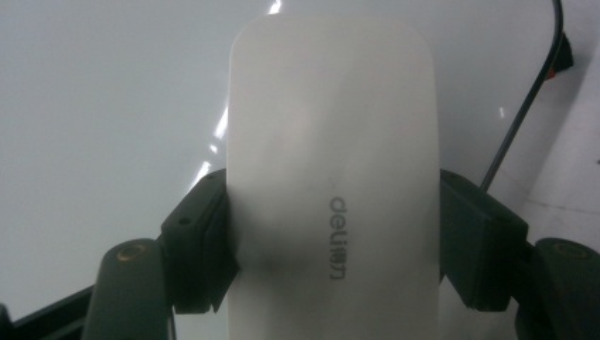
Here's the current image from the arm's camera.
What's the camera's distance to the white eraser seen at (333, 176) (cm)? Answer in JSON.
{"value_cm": 7.9}

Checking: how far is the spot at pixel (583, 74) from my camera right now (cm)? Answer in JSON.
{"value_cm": 13.5}

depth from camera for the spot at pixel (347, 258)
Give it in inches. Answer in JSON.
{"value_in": 3.1}

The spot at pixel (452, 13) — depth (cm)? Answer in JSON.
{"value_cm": 15.2}

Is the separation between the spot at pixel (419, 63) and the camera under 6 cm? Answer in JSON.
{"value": false}

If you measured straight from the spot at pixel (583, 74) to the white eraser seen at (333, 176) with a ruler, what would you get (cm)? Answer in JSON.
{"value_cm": 13.7}

